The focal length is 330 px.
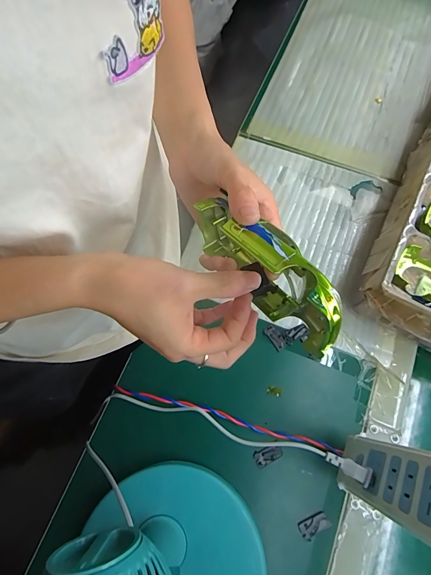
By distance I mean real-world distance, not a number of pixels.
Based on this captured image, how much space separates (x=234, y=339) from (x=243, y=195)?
3.75 inches

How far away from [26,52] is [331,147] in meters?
0.494

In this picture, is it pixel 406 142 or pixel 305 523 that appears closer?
pixel 305 523

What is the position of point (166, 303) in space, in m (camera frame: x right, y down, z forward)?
(-0.030, 0.010, 0.204)

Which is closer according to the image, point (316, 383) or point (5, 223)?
point (5, 223)

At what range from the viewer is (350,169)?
528mm

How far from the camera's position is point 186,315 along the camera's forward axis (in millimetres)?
214

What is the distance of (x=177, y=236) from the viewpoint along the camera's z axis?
0.382 metres

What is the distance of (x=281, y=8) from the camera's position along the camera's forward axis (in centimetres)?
200.9

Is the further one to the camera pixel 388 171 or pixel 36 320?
pixel 388 171

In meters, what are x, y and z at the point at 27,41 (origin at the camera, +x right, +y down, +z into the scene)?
(-0.082, -0.107, 0.146)

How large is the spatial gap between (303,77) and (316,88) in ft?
0.117

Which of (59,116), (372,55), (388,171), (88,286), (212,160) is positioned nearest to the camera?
(59,116)

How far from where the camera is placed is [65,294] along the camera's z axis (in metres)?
0.202

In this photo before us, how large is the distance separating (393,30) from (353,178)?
1.139 feet

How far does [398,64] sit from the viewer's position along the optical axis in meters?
0.600

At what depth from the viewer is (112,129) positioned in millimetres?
209

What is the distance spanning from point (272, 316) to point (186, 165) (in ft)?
0.446

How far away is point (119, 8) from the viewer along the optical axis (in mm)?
165

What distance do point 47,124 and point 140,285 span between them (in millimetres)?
96

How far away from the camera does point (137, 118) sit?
0.735 ft

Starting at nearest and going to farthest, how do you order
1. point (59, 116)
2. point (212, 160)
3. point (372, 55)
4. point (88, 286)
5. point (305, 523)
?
point (59, 116)
point (88, 286)
point (212, 160)
point (305, 523)
point (372, 55)

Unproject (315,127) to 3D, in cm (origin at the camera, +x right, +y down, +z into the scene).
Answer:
(16.6, -26.6, 55.7)
